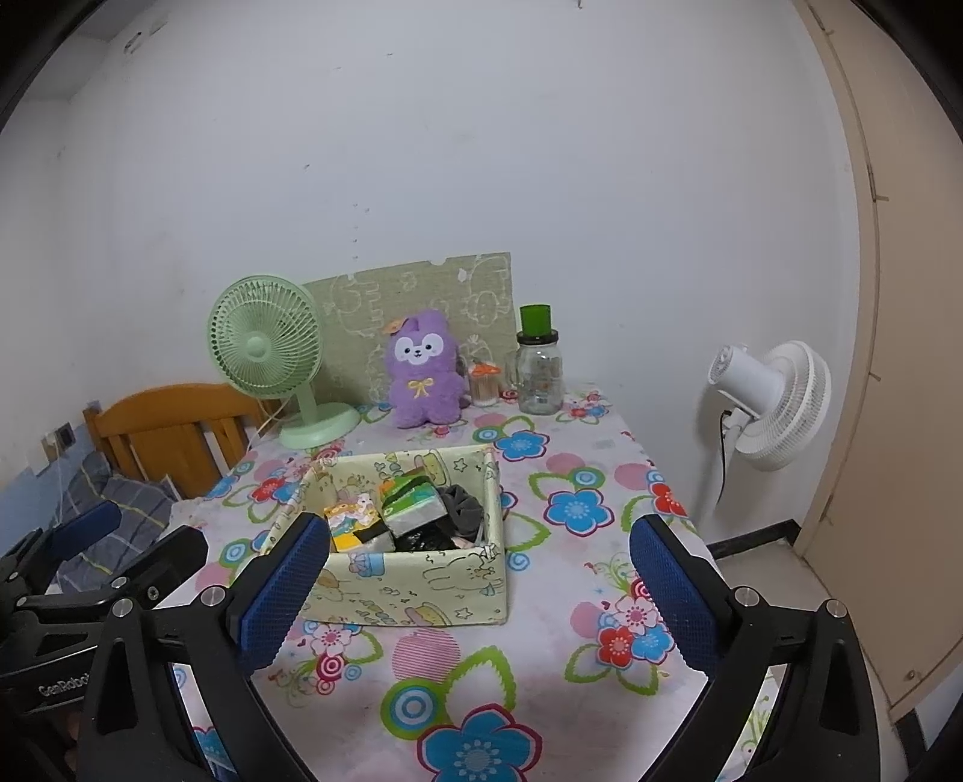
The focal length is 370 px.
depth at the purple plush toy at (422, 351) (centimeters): 65.1
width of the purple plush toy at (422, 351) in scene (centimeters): 12.5
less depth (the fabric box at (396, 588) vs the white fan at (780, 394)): fabric box
